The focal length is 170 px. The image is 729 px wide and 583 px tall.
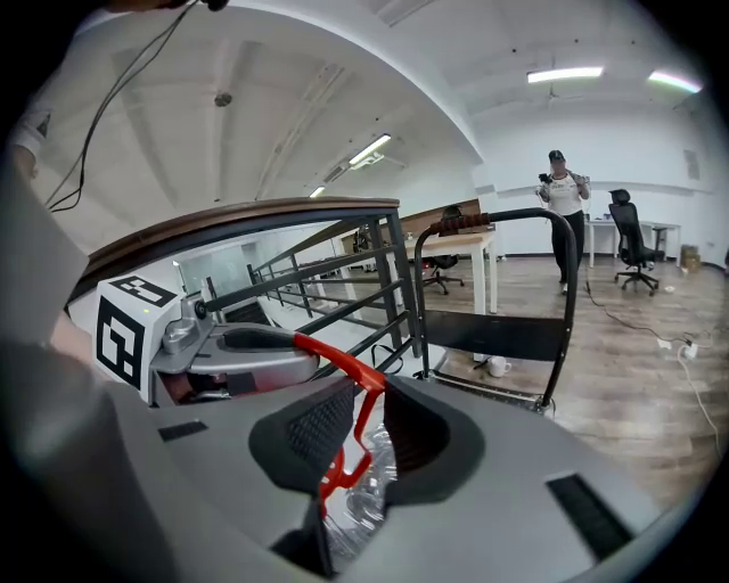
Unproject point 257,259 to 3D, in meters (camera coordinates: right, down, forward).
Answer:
(-3.891, -1.171, 5.510)

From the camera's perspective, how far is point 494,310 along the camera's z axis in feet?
4.570

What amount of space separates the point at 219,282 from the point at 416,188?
22.225ft

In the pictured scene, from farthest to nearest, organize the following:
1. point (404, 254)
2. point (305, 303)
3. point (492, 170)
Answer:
point (492, 170) > point (305, 303) > point (404, 254)

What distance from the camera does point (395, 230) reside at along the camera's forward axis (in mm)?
824

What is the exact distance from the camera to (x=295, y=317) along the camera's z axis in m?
2.576

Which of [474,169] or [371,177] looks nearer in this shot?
[474,169]

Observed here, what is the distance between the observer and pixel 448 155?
3265 mm

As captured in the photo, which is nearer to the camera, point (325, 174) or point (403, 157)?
point (403, 157)

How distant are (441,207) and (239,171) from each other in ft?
17.622

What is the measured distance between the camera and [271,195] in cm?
517.1

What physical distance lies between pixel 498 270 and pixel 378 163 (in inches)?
176.08

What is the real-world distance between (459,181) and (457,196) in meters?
0.361

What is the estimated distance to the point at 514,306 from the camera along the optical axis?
1414mm

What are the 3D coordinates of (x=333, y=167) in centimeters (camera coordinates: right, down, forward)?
(-98.3, -360.8, 434.0)

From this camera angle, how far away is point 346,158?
405.1 cm

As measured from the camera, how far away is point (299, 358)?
132 mm

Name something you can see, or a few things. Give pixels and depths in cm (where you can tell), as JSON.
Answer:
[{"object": "white mug", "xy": [498, 366], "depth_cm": 77.8}, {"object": "handle", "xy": [366, 375]}]
